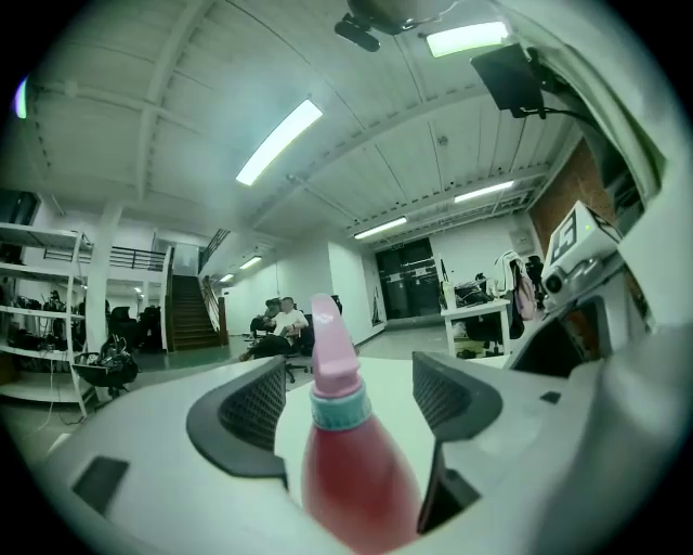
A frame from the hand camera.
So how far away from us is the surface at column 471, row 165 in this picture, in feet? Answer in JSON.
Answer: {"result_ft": 6.7}
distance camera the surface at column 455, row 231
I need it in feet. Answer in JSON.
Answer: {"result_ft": 13.7}
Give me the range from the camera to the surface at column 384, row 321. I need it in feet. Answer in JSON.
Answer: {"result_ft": 15.9}
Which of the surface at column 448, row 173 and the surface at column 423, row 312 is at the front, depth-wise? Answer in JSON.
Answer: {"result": "surface at column 448, row 173"}
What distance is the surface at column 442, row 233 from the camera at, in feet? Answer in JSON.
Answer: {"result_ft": 14.4}
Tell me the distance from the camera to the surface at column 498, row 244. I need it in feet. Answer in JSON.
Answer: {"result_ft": 11.7}
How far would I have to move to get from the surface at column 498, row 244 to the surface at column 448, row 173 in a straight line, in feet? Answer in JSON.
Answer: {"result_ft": 9.4}
